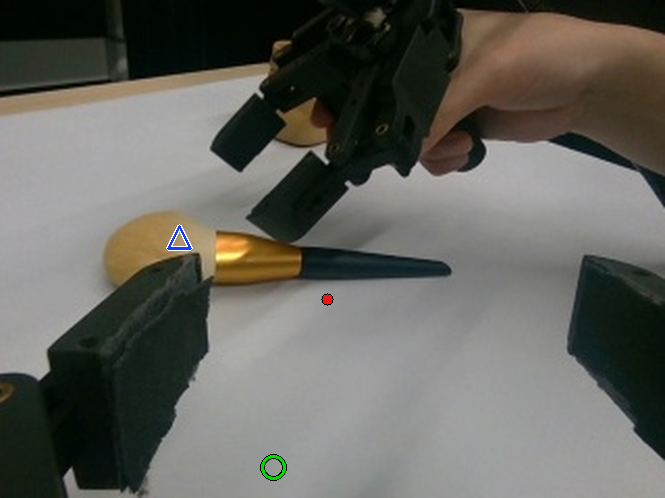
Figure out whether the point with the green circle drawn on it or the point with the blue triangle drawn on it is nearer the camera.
The point with the green circle drawn on it
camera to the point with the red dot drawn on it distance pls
About 25.2 cm
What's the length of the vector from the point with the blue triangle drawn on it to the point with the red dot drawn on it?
About 8.4 cm
